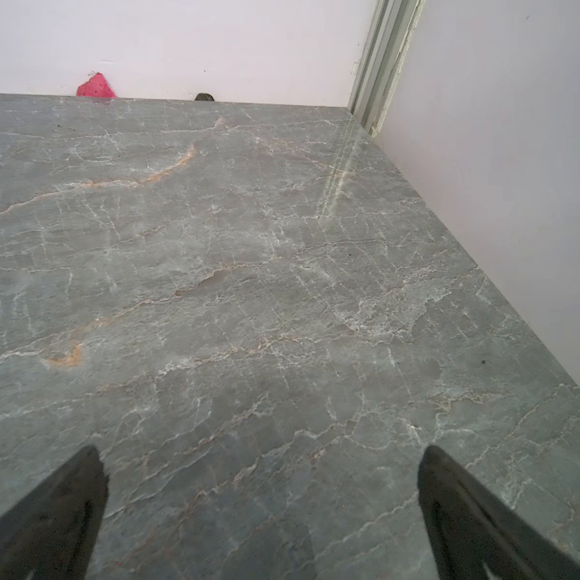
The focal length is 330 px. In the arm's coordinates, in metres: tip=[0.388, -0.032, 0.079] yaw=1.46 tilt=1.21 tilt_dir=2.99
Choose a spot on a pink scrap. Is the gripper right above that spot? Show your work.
Pink scrap: pixel (96, 90)
Where the gripper would land: (242, 512)
Offset right in the picture ~ -0.175 m
Offset up in the picture ~ 0.350 m
Picture right, in the arm's axes = (cos(yaw), sin(yaw)) = (cos(1.46), sin(1.46)) = (0.111, 0.994)
Picture up, in the arm's axes = (-sin(yaw), cos(yaw)) = (-0.994, 0.111)
Move = offset right * picture right + offset up * picture up = -0.175 * (0.111, 0.994) + 0.350 * (-0.994, 0.111) = (-0.367, -0.135) m
New position = tip + move = (0.388, -0.032) + (-0.367, -0.135) = (0.021, -0.167) m
Length of the move = sqrt((-0.367)**2 + (-0.135)**2) = 0.391 m
Lined up (within 0.02 m)? 0.391 >= 0.02, so no
